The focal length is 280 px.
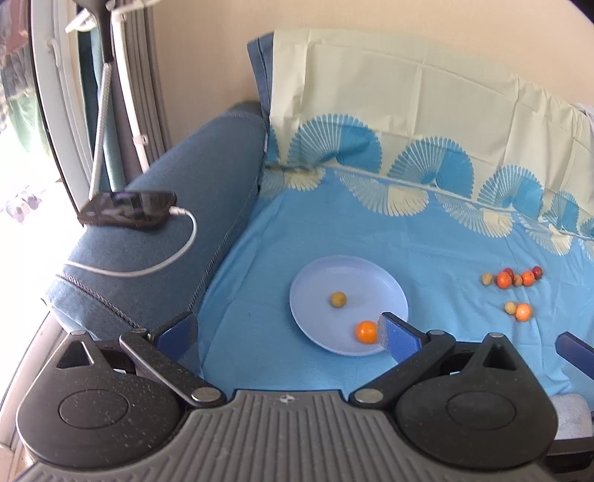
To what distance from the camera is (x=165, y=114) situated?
0.928 m

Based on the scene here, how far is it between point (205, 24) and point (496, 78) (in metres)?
0.930

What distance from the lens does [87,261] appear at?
282 millimetres

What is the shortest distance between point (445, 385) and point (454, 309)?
0.472 meters

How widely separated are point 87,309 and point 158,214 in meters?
0.160

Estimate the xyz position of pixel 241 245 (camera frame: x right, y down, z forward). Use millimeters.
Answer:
(-92, -5, 523)

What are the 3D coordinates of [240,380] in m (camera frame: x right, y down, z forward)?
(-0.070, 0.186, 0.352)

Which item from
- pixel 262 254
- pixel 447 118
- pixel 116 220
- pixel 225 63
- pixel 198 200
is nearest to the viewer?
pixel 116 220

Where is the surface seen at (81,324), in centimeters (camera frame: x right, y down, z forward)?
(-22.8, 8.3, 22.9)

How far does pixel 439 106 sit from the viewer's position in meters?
0.591

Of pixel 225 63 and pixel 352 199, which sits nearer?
pixel 352 199

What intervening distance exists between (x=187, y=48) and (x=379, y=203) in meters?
0.842

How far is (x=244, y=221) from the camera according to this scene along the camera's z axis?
0.581 metres

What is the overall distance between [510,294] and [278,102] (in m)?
0.741

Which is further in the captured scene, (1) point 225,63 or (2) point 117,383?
(1) point 225,63

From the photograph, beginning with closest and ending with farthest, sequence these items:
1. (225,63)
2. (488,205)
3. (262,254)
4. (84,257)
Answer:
(84,257)
(262,254)
(488,205)
(225,63)

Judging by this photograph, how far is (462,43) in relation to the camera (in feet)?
1.718

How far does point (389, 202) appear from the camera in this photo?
26.22 inches

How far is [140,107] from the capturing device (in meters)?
0.772

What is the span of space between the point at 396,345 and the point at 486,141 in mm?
796

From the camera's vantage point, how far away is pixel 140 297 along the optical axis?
0.951 ft

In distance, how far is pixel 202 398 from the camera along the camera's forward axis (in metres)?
0.058

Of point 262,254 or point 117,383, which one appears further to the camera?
point 262,254
